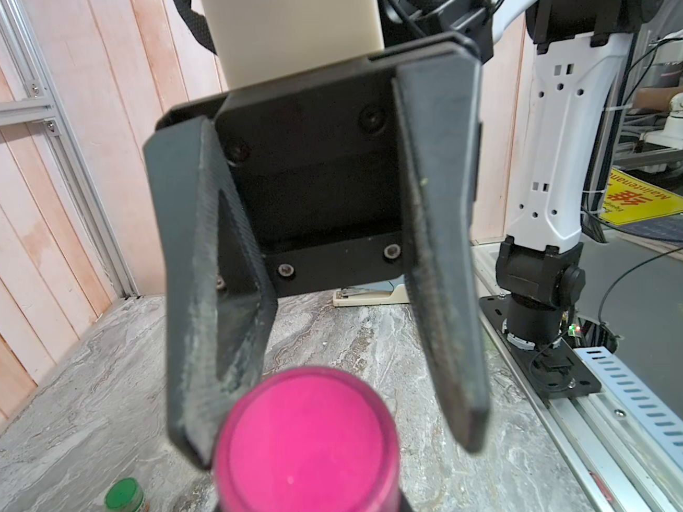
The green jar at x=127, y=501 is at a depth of 31.1 centimeters.
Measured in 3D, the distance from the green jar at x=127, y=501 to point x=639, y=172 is 134.9 centimeters.
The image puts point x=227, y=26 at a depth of 10.5 centimeters.
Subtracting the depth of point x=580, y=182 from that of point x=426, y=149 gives -32.2 centimeters.
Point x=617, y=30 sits 34.4 centimeters from the camera.
